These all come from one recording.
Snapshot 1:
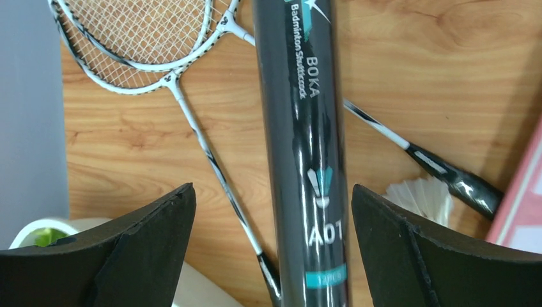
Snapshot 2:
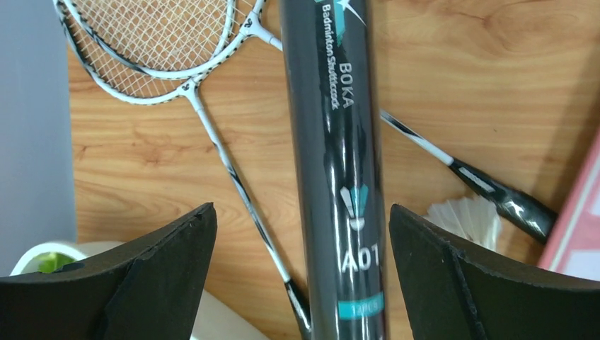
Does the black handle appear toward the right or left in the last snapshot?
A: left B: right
B
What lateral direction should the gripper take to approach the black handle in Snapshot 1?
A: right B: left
A
